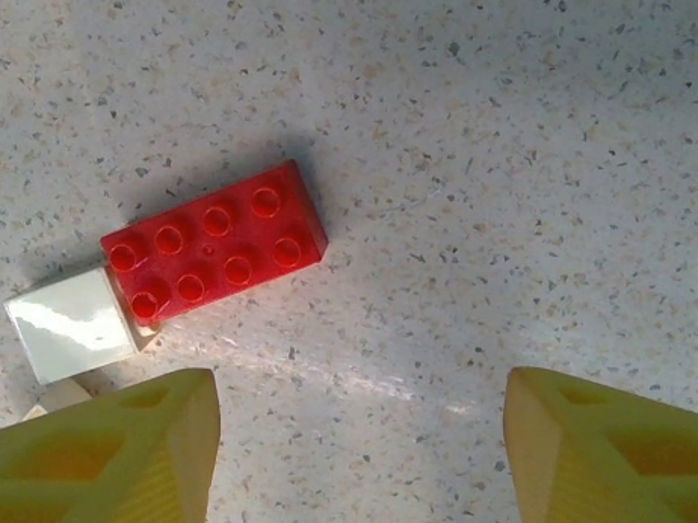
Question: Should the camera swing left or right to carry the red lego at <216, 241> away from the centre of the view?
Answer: right

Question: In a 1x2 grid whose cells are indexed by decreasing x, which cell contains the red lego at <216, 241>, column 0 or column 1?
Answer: column 1

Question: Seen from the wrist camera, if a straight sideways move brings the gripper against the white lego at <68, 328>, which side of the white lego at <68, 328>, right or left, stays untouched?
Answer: left

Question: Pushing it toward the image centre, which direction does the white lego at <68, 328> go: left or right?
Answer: right

